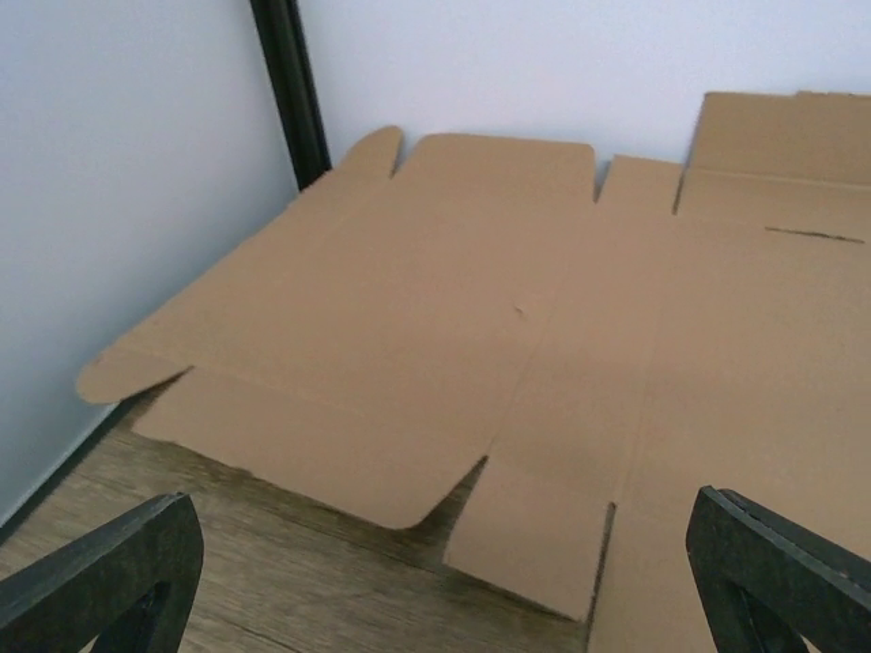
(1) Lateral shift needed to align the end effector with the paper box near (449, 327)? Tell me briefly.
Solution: 0.4 centimetres to the right, roughly.
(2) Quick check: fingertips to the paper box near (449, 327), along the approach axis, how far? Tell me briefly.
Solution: Close to 21.8 centimetres.
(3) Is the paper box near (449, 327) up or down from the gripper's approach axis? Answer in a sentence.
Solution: Move the gripper down.
